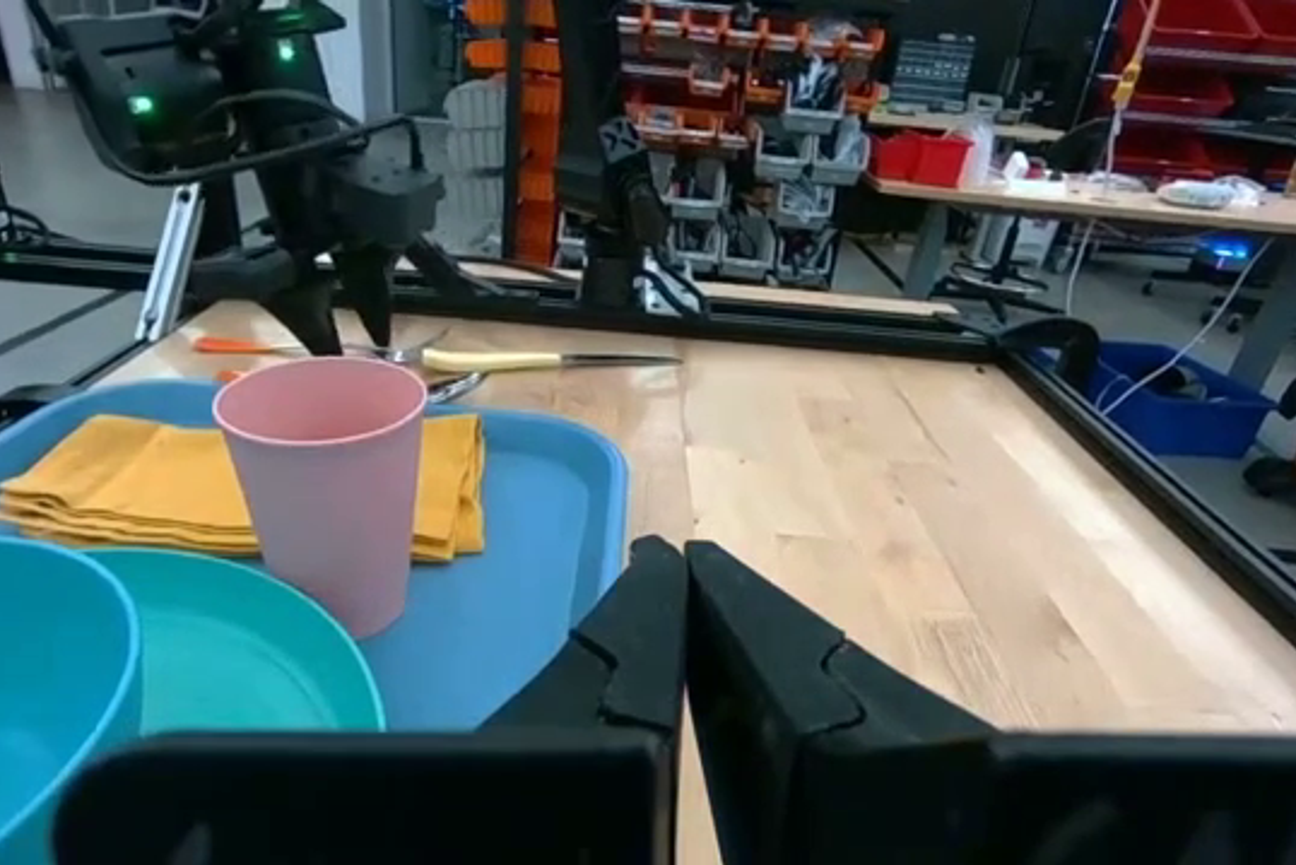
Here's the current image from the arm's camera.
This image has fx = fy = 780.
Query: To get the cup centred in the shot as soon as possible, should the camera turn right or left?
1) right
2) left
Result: 2
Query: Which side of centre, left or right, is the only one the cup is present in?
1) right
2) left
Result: 2
